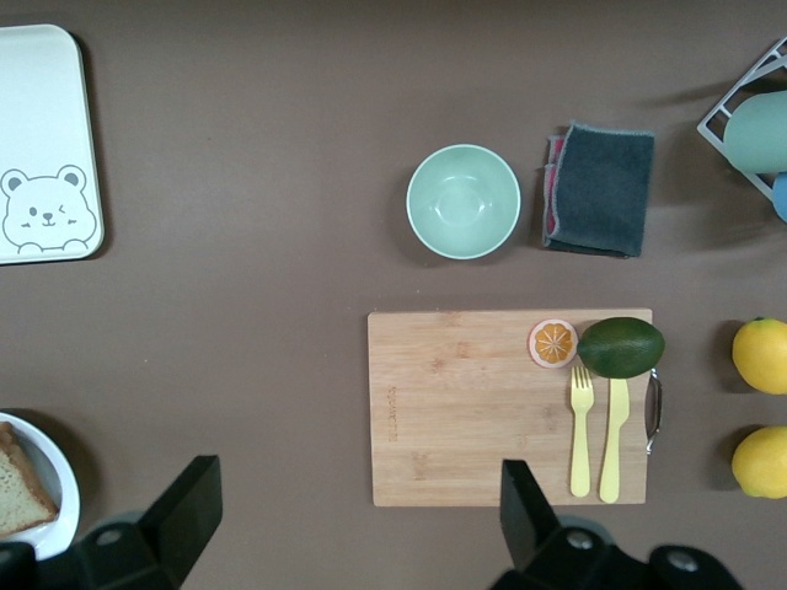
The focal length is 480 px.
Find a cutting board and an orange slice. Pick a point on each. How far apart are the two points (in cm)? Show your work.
Cutting board: at (462, 402), depth ≈ 56.3 cm
Orange slice: at (553, 338), depth ≈ 54.7 cm
Offset across the image ≈ 12.8 cm
Depth offset = 56.3 − 54.7 = 1.6 cm
Straight-line distance = √(offset across the image² + depth offset²) = √(12.8² + 1.6²) = 12.9 cm
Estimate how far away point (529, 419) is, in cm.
56.2
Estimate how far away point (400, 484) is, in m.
0.576
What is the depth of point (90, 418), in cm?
59.9
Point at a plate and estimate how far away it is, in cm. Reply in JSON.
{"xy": [51, 537], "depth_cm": 59.4}
